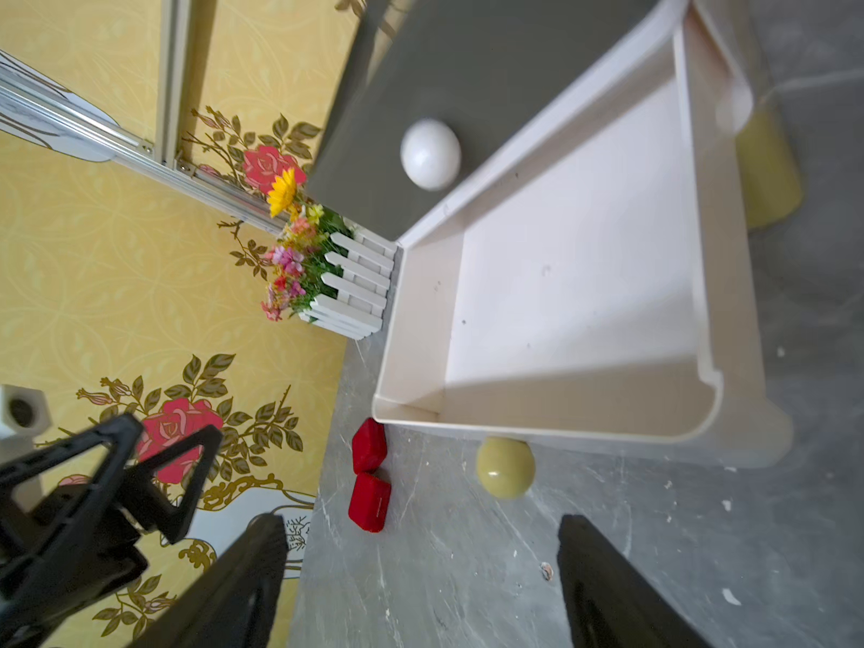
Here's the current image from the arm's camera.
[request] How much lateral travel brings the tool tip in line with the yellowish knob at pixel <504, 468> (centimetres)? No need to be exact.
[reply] 4 centimetres to the right
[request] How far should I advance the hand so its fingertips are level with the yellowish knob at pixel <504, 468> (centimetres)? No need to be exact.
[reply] 6 centimetres
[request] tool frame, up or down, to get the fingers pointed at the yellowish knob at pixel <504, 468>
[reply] down
